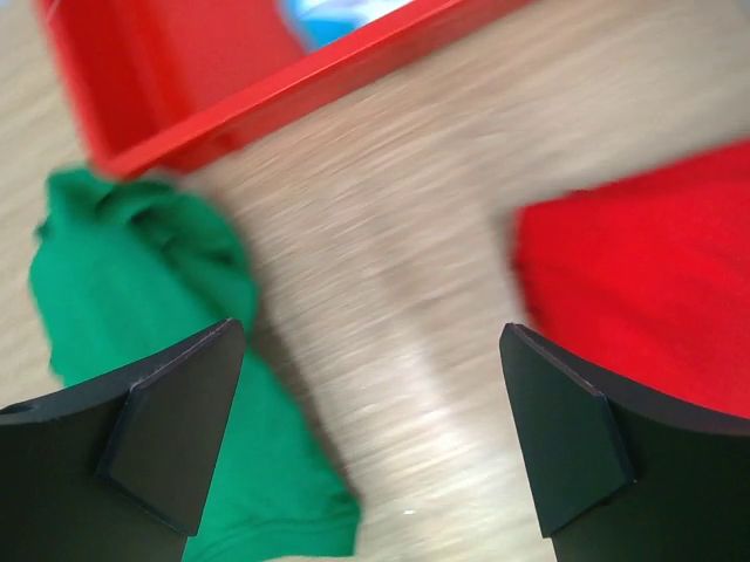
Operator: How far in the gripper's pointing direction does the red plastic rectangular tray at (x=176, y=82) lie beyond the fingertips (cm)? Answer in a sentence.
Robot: In the pointing direction, the distance still to close between the jaws and the red plastic rectangular tray at (x=176, y=82) is 28.1 centimeters.
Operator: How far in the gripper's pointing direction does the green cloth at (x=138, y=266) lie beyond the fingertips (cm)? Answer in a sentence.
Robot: In the pointing direction, the distance still to close between the jaws and the green cloth at (x=138, y=266) is 10.4 centimeters.
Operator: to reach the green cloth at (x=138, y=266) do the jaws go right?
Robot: No
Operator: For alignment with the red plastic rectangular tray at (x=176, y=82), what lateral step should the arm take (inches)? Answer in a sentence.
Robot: The sideways correction needed to align the end effector with the red plastic rectangular tray at (x=176, y=82) is 6.4 inches to the left.
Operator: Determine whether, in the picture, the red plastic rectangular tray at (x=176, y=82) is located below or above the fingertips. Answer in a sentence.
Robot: The red plastic rectangular tray at (x=176, y=82) appears above the fingertips in the picture.
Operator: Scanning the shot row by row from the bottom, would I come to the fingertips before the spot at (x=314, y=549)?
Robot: No.
